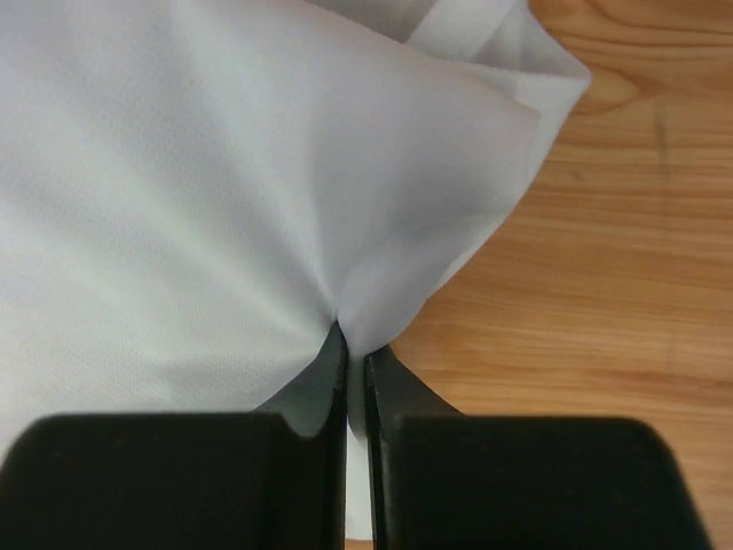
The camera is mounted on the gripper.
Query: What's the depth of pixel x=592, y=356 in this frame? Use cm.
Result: Around 17.3 cm.
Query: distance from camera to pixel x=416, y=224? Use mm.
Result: Around 134 mm.
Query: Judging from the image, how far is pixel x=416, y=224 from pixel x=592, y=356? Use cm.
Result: Around 9.6 cm.
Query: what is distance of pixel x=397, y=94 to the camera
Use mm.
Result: Around 113 mm.
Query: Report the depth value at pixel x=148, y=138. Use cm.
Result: Around 11.7 cm.
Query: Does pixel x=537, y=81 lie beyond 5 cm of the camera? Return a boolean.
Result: True
